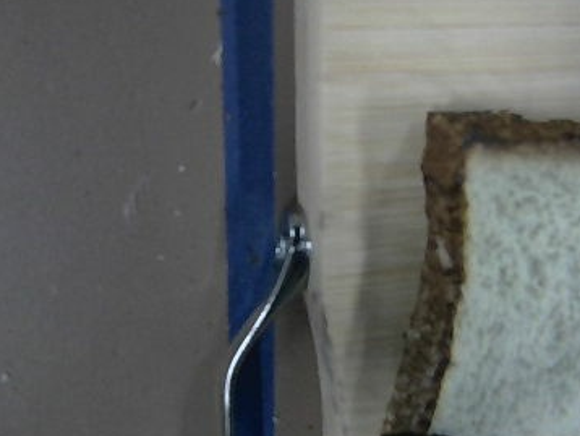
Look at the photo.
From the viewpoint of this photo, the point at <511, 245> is 13.3 cm away.
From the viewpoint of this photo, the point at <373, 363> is 15.3 cm away.
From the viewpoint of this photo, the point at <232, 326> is 16.2 cm away.
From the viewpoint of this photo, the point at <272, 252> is 15.8 cm away.
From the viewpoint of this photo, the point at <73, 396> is 16.1 cm away.
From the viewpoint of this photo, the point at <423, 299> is 14.4 cm away.
